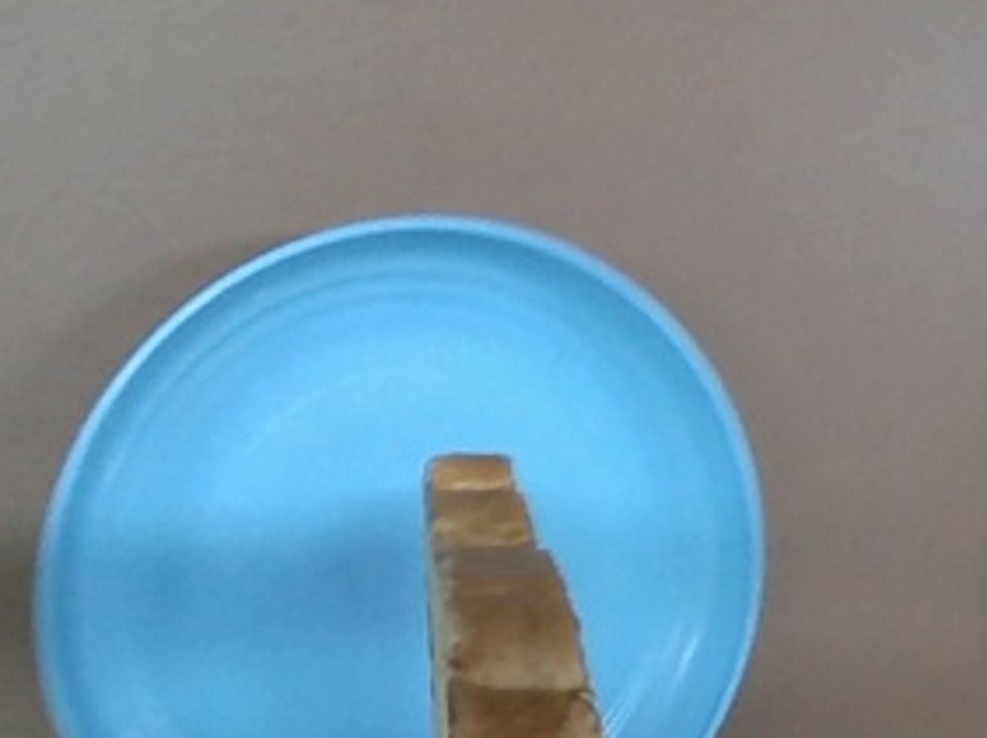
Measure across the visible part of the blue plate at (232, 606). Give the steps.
Physical span ≈ 20.4 cm
Opposite edges: (56, 730), (731, 416)
Span in the image = √((731 - 56)² + (730 - 416)²) = 744 px
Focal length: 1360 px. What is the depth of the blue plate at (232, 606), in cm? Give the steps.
Distance from the camera = focal length · physical span / span in the image = 1360 · 20.4 / 744 = 37.3 cm
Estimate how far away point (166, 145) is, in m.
0.346
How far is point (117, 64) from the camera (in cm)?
33.8
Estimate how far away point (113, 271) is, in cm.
34.5
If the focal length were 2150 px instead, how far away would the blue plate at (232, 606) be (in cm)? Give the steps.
Distance from the camera = focal length · physical span / span in the image = 2150 · 20.4 / 744 = 59.0 cm
